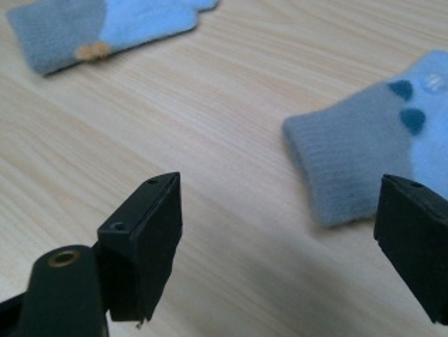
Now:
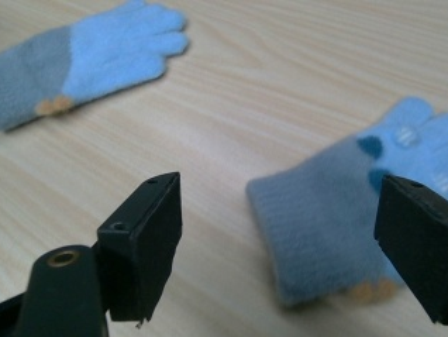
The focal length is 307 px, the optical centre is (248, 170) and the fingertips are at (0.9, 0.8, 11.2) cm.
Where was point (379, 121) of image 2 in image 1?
[408, 70]
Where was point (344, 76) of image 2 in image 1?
[372, 32]
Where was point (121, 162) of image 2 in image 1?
[158, 105]
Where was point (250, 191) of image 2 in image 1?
[287, 126]
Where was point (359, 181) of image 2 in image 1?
[390, 120]
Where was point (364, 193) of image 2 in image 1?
[395, 130]
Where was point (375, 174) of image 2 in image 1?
[406, 113]
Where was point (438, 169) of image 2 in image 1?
out of view
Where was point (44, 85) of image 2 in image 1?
[82, 31]
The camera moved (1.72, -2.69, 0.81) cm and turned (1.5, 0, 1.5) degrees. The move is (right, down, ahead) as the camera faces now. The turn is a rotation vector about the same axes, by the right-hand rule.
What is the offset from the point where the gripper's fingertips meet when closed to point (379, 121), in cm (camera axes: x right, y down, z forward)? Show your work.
In image 1: (408, 70)
Lens distortion: small
Without the rotation = (408, 70) rotated by (-1.5, 0, -1.5) degrees = (404, 75)
Disparity in y = 75 − 121 = -46 px
Pixels from centre = 75 − 170 = -95 px
Depth = (focal length × move down − pixels from centre × move ahead) ÷ disparity = (307 × (-2.69) − (-95) × 0.81) ÷ (-46) = (-825.83 − (-76.95)) ÷ (-46) = -748.88 ÷ (-46) = 16.3 cm
Right of the camera = (x − centre x) × depth ÷ focal length = (379 − 248) × 16.3 ÷ 307 = 7.0 cm
Down from the camera = (y − centre y) × depth ÷ focal length = (121 − 170) × 16.3 ÷ 307 = -2.6 cm
From the fingertips = (right, down, depth) − fingertips = (7.0, -2.6, 16.3) − (0.9, 0.8, 11.2) = (6.1, -3.4, 5.1) cm
Would closing now pinch that exact spot? no
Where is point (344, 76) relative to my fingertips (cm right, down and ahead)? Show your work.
In image 1: (372, 32)
Lens distortion: small
Without the rotation = (372, 32) rotated by (-1.5, 0, -1.5) degrees = (367, 38)
Disparity in y = 38 − 76 = -38 px
Pixels from centre = 38 − 170 = -132 px
Depth = (focal length × move down − pixels from centre × move ahead) ÷ disparity = (307 × (-2.69) − (-132) × 0.81) ÷ (-38) = (-825.83 − (-106.92)) ÷ (-38) = -718.91 ÷ (-38) = 18.9 cm
Right of the camera = (x − centre x) × depth ÷ focal length = (344 − 248) × 18.9 ÷ 307 = 5.9 cm
Down from the camera = (y − centre y) × depth ÷ focal length = (76 − 170) × 18.9 ÷ 307 = -5.8 cm
From the fingertips = (right, down, depth) − fingertips = (5.9, -5.8, 18.9) − (0.9, 0.8, 11.2) = (5.0, -6.6, 7.7) cm
Would closing now pinch that exact spot? no
